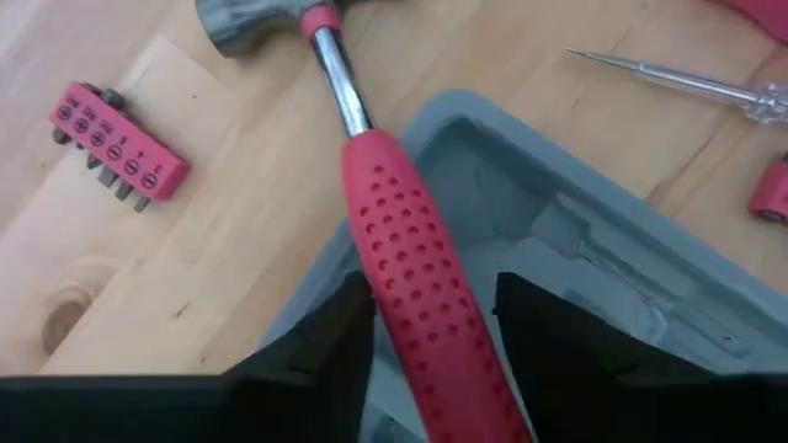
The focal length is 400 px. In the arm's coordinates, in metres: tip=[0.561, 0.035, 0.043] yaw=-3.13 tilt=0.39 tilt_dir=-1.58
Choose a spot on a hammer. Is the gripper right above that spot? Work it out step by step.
Hammer: pixel (398, 251)
Spot straight below the gripper: (434, 294)
Error right in the image ≈ -0.010 m
Error up in the image ≈ 0.012 m
Image right, in the arm's axes = (cos(yaw), sin(yaw)) = (cos(-3.13), sin(-3.13)) = (-1.000, -0.012)
Image up, in the arm's axes = (-sin(yaw), cos(yaw)) = (0.012, -1.000)
Move = error right · image right + error up · image up = -0.010 · (-1.000, -0.012) + 0.012 · (0.012, -1.000) = (0.010, -0.012) m
Target = tip + move = (0.561, 0.035) + (0.010, -0.012) = (0.571, 0.023) m
Length of the move = √(0.010² + (-0.012)²) = 0.016 m
Lined up (within 0.02 m)? 0.016 < 0.02, so yes
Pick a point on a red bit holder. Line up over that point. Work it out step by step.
Red bit holder: pixel (118, 140)
Spot straight below the gripper: (434, 294)
Error right in the image ≈ -0.107 m
Error up in the image ≈ 0.050 m
Image right, in the arm's axes = (cos(yaw), sin(yaw)) = (cos(-3.13), sin(-3.13)) = (-1.000, -0.012)
Image up, in the arm's axes = (-sin(yaw), cos(yaw)) = (0.012, -1.000)
Move = error right · image right + error up · image up = -0.107 · (-1.000, -0.012) + 0.050 · (0.012, -1.000) = (0.108, -0.049) m
Target = tip + move = (0.561, 0.035) + (0.108, -0.049) = (0.669, -0.014) m
Length of the move = √(0.108² + (-0.049)²) = 0.119 m
Lined up before moving (within 0.02 m)? 0.119 ≥ 0.02, so no
